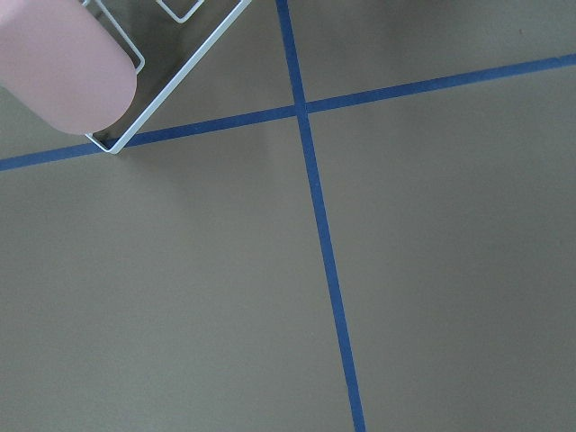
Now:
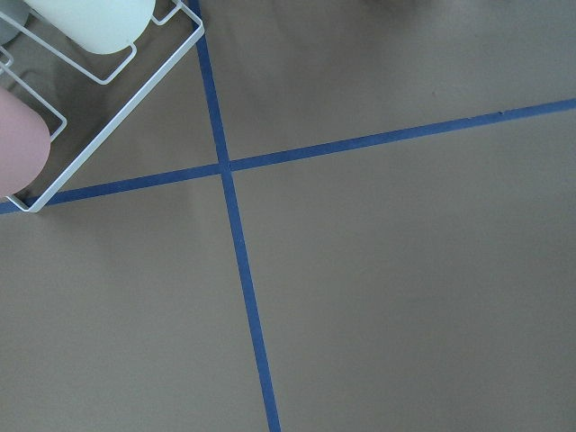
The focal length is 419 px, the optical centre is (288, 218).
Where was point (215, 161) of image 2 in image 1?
[291, 103]
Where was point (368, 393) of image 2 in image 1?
[442, 338]
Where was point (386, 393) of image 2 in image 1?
[460, 339]
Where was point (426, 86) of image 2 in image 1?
[512, 23]
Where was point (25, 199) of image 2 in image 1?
[105, 140]
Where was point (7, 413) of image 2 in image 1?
[93, 347]
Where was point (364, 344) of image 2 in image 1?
[440, 289]
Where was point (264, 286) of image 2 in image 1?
[339, 230]
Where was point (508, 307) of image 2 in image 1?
out of view
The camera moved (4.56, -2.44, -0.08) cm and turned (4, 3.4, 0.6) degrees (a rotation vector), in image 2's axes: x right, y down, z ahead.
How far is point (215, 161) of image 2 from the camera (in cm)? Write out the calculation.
In image 1: (291, 103)
Lens distortion: small
Without the rotation = (291, 103) rotated by (-4, -3.4, -0.6) degrees = (265, 134)
Parallax in x = 265 - 215 = 50 px
Pixels from centre = 265 - 288 = -23 px
Depth = (focal length · move right - pixels from centre · move ahead) / parallax = (419 · 4.56 - (-23) · (-0.08)) / 50 = (1910.64 - 1.84) / 50 = 1908.8 / 50 = 38.2 cm
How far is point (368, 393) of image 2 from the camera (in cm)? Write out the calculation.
In image 1: (442, 338)
Lens distortion: small
Without the rotation = (442, 338) rotated by (-4, -3.4, -0.6) degrees = (419, 366)
Parallax in x = 419 - 368 = 51 px
Pixels from centre = 419 - 288 = 131 px
Depth = (focal length · move right - pixels from centre · move ahead) / parallax = (419 · 4.56 - 131 · (-0.08)) / 51 = (1910.64 - (-10.48)) / 51 = 1921.12 / 51 = 37.7 cm
